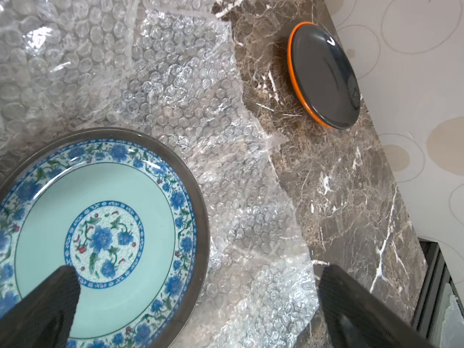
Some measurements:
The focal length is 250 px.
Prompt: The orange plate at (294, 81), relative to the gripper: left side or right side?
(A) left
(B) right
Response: B

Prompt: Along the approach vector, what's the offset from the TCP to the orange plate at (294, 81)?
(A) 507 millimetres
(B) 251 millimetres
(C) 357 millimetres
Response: B

